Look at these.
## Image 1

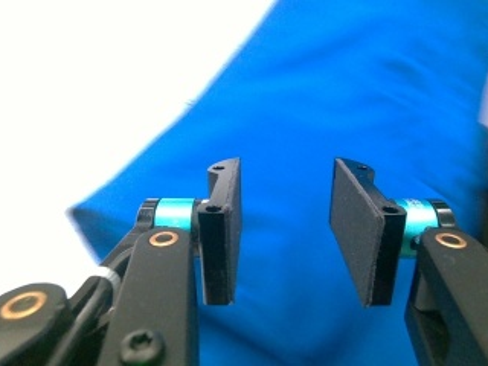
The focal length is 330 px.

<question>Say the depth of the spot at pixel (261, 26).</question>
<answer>Approximately 24.8 centimeters.</answer>
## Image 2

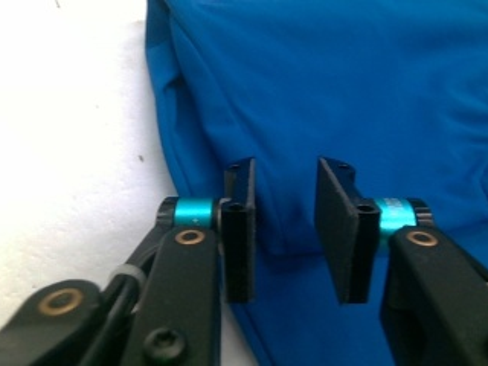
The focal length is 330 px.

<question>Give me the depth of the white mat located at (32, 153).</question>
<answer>Maybe 11.8 centimeters.</answer>
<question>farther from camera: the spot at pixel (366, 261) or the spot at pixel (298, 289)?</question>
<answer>Looks like the spot at pixel (298, 289).</answer>
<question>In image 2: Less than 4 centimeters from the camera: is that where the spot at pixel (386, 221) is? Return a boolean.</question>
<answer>False</answer>
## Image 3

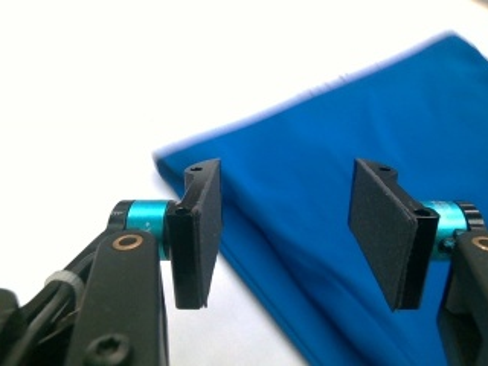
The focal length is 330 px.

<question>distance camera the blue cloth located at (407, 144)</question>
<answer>Estimated at 24.6 centimeters.</answer>
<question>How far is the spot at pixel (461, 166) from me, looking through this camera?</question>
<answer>I'd say 23.7 centimeters.</answer>
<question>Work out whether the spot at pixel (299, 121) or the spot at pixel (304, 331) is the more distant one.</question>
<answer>The spot at pixel (299, 121) is further away.</answer>
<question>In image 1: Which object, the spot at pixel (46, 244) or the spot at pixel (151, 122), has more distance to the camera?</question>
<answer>It's the spot at pixel (151, 122).</answer>
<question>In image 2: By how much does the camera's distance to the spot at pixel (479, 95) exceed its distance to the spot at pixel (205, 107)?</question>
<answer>The spot at pixel (479, 95) is 4.2 centimeters farther back.</answer>
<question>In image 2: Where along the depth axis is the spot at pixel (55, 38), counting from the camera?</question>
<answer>14.2 centimeters or so.</answer>
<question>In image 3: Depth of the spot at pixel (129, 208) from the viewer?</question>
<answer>That's 8.5 centimeters.</answer>
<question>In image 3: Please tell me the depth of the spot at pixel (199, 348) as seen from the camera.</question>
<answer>14.6 centimeters from the camera.</answer>
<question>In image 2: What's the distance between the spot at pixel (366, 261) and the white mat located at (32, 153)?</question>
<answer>Around 11.4 centimeters.</answer>
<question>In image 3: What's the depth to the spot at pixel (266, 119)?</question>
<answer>24.7 centimeters or so.</answer>
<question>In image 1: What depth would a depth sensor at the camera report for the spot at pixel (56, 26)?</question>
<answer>Estimated at 28.6 centimeters.</answer>
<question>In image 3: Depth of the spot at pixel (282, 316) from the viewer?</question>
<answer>It's about 15.9 centimeters away.</answer>
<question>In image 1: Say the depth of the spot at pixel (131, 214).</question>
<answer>17.2 centimeters.</answer>
